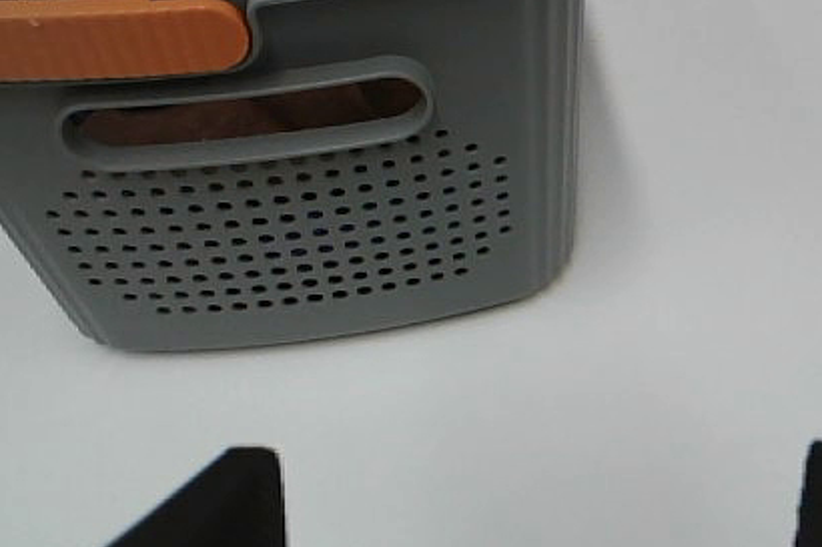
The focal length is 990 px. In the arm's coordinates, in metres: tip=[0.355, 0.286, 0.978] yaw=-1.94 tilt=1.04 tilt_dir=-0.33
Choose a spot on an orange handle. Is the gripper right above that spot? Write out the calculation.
Orange handle: pixel (81, 35)
Where the gripper would land: below the picture
Gap right in the picture: about -0.135 m
Gap up in the picture: about 0.180 m
Picture right, in the arm's axes = (cos(yaw), sin(yaw)) = (cos(-1.94), sin(-1.94)) = (-0.361, -0.933)
Picture up, in the arm's axes = (-sin(yaw), cos(yaw)) = (0.933, -0.361)
Move = gap right * picture right + gap up * picture up = -0.135 * (-0.361, -0.933) + 0.180 * (0.933, -0.361) = (0.217, 0.061) m
Goal = tip + move = (0.355, 0.286) + (0.217, 0.061) = (0.572, 0.347) m
Length of the move = sqrt(0.217^2 + 0.061^2) = 0.225 m
Lined up (within 0.02 m)? 0.225 >= 0.02, so no
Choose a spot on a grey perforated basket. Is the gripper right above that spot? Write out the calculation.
Grey perforated basket: pixel (301, 219)
Where the gripper would land: below the picture
Gap right in the picture: about -0.096 m
Gap up in the picture: about 0.195 m
Picture right, in the arm's axes = (cos(yaw), sin(yaw)) = (cos(-1.94), sin(-1.94)) = (-0.361, -0.933)
Picture up, in the arm's axes = (-sin(yaw), cos(yaw)) = (0.933, -0.361)
Move = gap right * picture right + gap up * picture up = -0.096 * (-0.361, -0.933) + 0.195 * (0.933, -0.361) = (0.217, 0.019) m
Goal = tip + move = (0.355, 0.286) + (0.217, 0.019) = (0.572, 0.305) m
Length of the move = sqrt(0.217^2 + 0.019^2) = 0.218 m
Lined up (within 0.02 m)? 0.218 >= 0.02, so no
